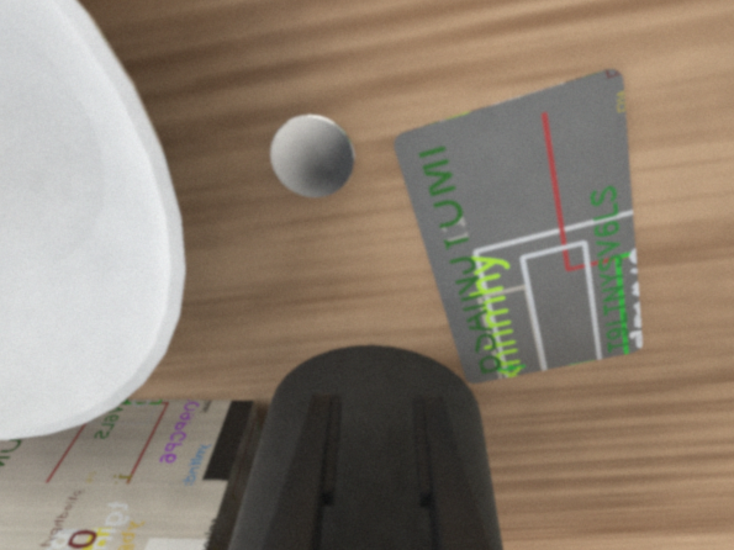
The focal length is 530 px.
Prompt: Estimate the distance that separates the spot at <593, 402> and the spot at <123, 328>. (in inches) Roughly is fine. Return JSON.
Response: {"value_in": 6}

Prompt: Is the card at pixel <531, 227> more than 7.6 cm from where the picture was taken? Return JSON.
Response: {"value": true}

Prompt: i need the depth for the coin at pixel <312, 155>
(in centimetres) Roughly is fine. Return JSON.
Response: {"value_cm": 13}

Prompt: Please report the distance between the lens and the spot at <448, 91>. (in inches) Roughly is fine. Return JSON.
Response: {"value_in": 5}

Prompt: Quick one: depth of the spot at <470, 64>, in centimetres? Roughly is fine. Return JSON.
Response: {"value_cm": 12}

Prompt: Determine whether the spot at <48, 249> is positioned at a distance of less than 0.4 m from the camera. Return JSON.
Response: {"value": true}

